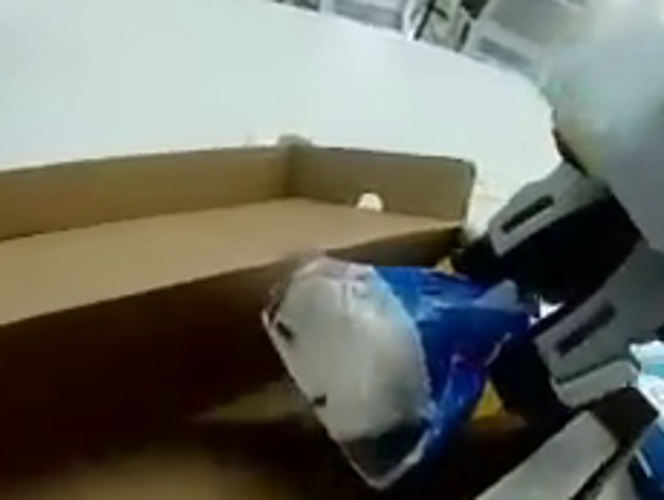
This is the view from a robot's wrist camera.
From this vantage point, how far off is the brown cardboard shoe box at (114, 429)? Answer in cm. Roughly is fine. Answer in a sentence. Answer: Measured from the camera, the brown cardboard shoe box at (114, 429) is 26 cm away.
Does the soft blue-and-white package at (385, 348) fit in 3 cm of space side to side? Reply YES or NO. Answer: NO
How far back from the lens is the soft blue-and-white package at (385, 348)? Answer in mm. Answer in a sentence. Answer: In this image, the depth of the soft blue-and-white package at (385, 348) is roughly 211 mm.
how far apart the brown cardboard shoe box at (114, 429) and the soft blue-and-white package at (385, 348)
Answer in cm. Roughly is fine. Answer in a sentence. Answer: The vector from the brown cardboard shoe box at (114, 429) to the soft blue-and-white package at (385, 348) has a length of 13 cm.
